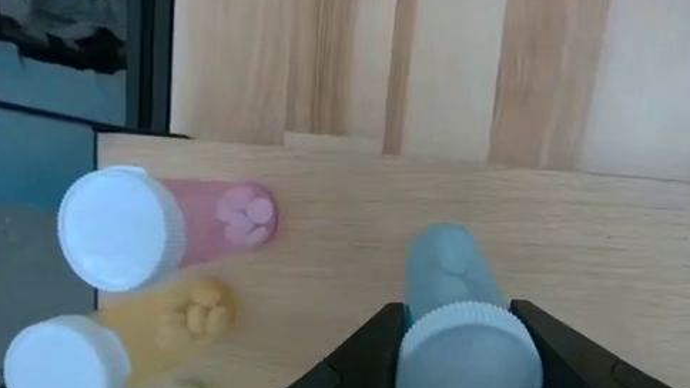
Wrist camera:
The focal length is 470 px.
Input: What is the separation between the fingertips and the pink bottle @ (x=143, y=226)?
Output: It measures 71 mm.
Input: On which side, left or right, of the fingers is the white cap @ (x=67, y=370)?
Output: Left, that's it.
